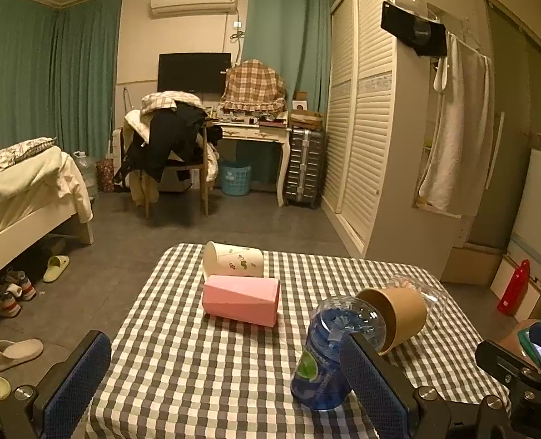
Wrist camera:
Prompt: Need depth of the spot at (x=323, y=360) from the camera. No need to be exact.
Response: About 21 centimeters.

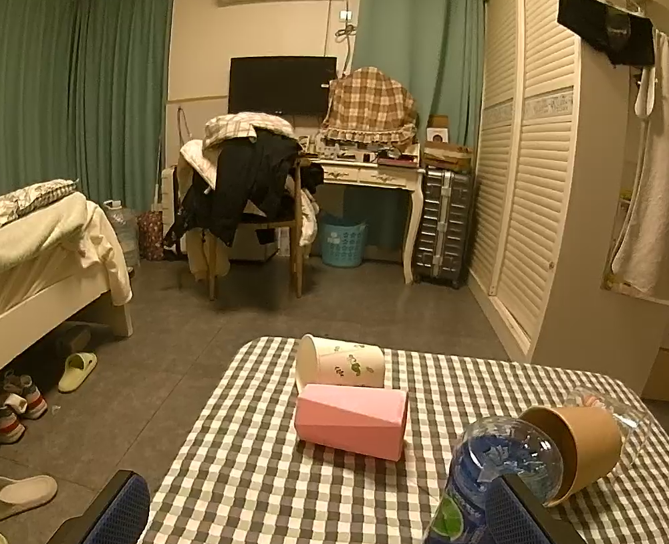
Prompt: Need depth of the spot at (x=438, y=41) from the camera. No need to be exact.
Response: About 243 centimeters.

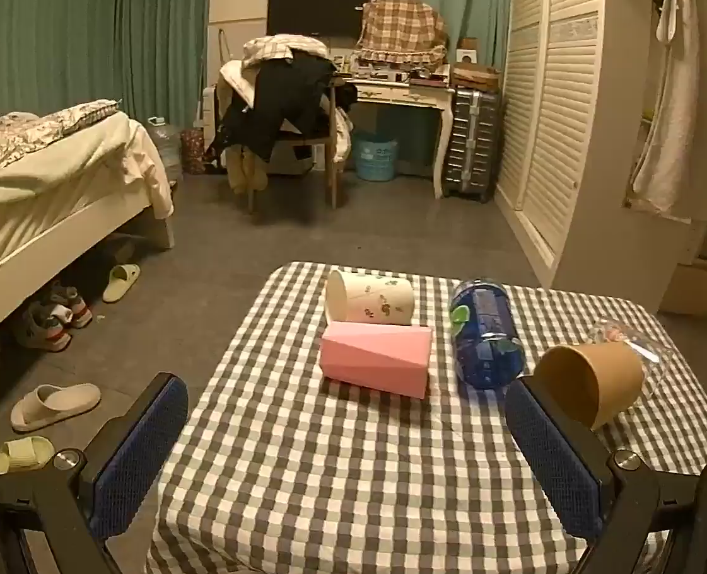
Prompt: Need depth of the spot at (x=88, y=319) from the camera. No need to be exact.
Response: About 112 centimeters.

